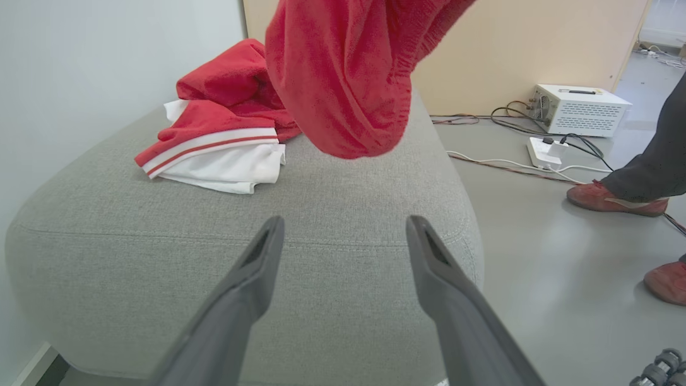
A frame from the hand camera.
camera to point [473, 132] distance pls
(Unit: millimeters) 1348 millimeters
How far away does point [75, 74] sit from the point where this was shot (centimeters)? 51.9 centimeters
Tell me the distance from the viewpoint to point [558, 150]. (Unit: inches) 44.5 inches
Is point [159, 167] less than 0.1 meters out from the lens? no
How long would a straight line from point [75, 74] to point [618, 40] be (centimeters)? 185.6 centimeters
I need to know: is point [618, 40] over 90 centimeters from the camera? yes
